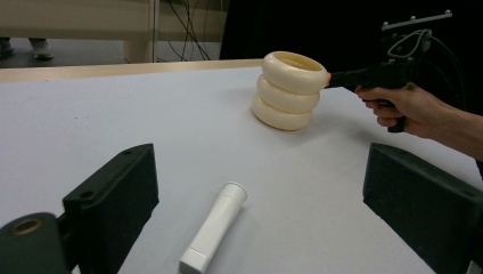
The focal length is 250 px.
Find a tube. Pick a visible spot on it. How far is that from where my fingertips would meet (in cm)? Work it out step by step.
Where the fingertips would meet: pixel (262, 153), depth ≈ 11.4 cm
Tube: pixel (214, 232), depth ≈ 20.3 cm
Forward = object depth - fingertip depth = 20.3 - 11.4 = 8.9 cm
Right of the fingertips ≈ -3.2 cm
Down from the fingertips ≈ 7.1 cm
Total distance = √(forward² + right² + down²) = √(8.9² + (-3.2)² + 7.1²) = 11.8 cm
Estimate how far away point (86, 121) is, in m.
0.309
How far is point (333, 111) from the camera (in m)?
0.512
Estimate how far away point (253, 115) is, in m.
0.421
